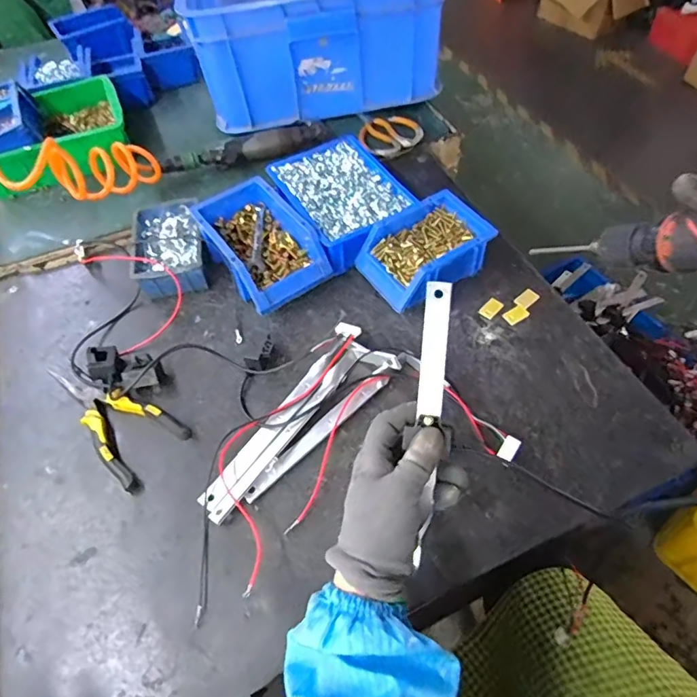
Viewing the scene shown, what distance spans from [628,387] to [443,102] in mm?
2019

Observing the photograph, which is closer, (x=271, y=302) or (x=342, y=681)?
(x=342, y=681)

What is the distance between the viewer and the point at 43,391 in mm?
586

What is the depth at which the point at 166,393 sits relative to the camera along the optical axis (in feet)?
1.94

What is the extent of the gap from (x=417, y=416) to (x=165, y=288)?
410mm

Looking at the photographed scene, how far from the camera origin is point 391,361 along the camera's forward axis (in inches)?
21.75

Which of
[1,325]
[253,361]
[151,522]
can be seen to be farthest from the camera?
[1,325]

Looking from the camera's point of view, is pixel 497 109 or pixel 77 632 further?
pixel 497 109

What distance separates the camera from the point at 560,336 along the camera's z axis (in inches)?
23.70

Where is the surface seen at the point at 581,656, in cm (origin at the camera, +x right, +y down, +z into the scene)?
(26.3, 34.9, 55.5)

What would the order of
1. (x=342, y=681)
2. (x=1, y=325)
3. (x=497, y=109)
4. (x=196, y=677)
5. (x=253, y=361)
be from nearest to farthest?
(x=342, y=681)
(x=196, y=677)
(x=253, y=361)
(x=1, y=325)
(x=497, y=109)

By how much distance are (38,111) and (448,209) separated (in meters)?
0.72

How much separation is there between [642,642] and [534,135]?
1.99 meters

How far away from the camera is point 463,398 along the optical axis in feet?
1.84

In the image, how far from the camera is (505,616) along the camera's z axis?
63.3 cm

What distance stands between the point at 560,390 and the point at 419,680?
34.7 cm

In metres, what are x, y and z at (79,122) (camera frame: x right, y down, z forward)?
(-0.482, -0.404, 0.878)

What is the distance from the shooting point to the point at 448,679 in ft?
1.10

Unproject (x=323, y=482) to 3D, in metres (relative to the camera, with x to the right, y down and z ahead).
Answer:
(-0.027, 0.141, 0.515)

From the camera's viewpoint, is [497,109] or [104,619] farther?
[497,109]

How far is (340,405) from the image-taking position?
558 mm

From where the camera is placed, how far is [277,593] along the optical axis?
46.0 centimetres

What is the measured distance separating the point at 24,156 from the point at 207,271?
360mm
